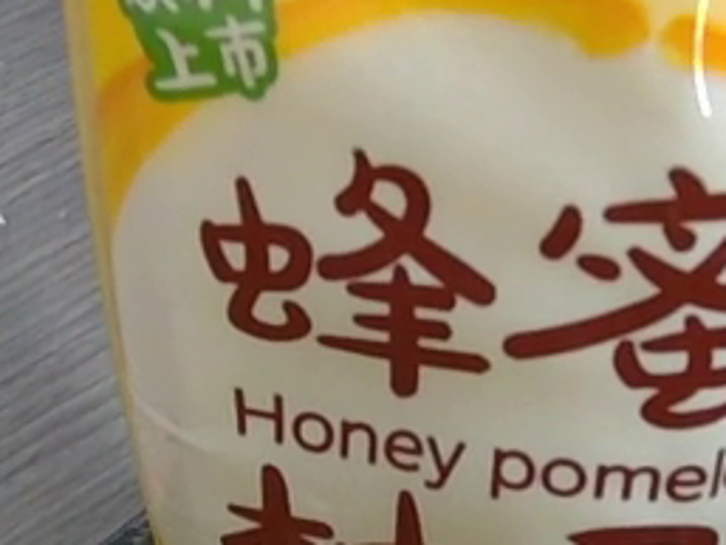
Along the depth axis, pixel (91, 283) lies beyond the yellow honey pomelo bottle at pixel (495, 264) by 20 centimeters.
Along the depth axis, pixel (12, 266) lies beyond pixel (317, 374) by 19 centimeters.
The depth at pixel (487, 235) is 7 centimeters.
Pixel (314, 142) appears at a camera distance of 7 centimeters.
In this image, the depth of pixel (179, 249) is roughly 7 centimeters.
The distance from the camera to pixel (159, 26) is 7 centimeters.
